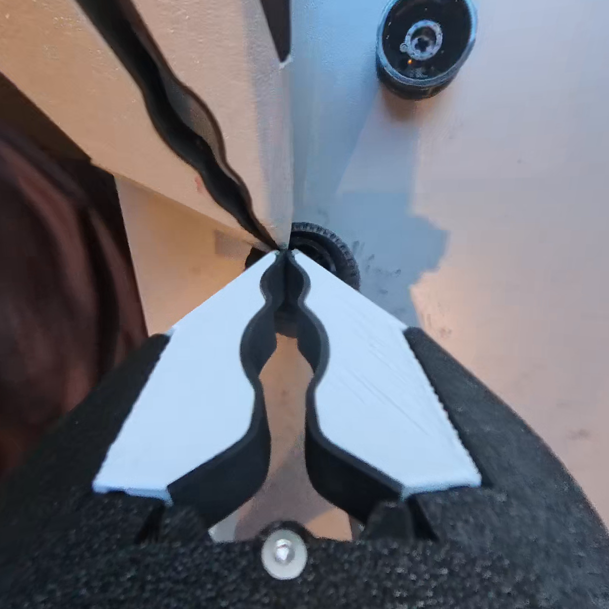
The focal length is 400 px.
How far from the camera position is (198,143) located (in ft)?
0.38

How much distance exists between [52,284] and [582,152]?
0.25 m

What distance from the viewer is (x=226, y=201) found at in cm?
11.9

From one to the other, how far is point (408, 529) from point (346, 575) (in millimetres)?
13

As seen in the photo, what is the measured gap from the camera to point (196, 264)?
0.587 feet

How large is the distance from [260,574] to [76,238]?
0.23 meters

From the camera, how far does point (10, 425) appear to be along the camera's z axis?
192 millimetres

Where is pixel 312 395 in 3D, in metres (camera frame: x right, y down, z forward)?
(0.001, 0.018, 0.081)

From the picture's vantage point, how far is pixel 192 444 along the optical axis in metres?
0.07

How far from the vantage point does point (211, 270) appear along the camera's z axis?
0.585ft

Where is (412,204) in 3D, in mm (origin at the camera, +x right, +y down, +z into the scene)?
(41, -40, 159)

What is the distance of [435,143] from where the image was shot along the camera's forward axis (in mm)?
153

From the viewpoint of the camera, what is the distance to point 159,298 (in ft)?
0.61

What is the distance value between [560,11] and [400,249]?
0.307 ft

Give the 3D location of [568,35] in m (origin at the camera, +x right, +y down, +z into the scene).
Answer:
(0.088, -0.091, 0.139)

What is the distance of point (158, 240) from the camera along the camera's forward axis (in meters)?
0.18
